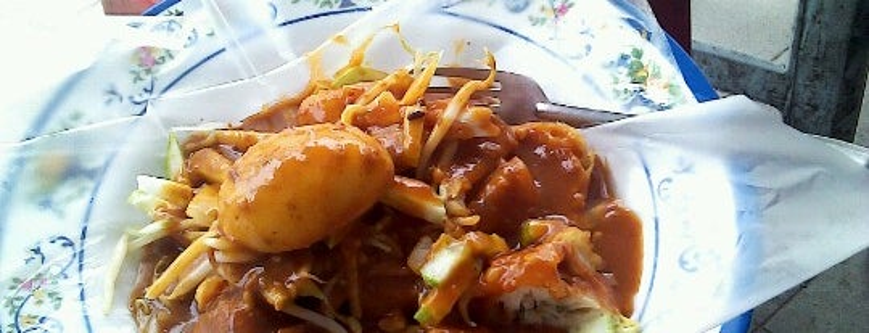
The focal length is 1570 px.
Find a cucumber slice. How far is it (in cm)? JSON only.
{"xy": [356, 76], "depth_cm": 59.3}
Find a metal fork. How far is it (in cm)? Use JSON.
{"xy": [523, 100], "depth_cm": 58.3}
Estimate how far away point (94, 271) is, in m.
0.540
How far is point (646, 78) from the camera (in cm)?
57.1
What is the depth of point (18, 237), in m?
0.540
